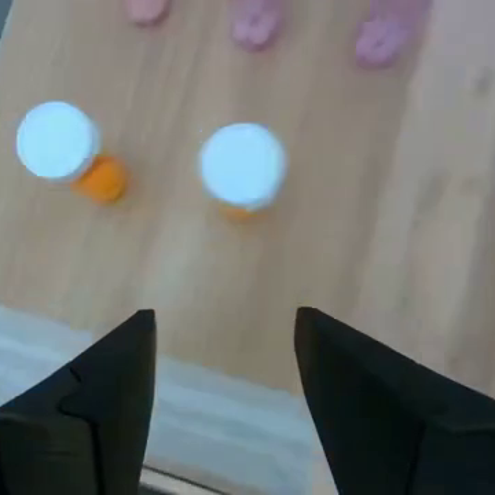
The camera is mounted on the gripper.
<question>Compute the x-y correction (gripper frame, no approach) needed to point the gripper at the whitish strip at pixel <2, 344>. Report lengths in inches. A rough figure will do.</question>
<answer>It's 4 in left and 2 in down in the gripper's frame.</answer>
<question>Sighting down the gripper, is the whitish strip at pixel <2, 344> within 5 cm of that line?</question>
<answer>nope</answer>
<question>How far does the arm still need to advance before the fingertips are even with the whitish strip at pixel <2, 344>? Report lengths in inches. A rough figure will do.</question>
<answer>3 in ahead.</answer>
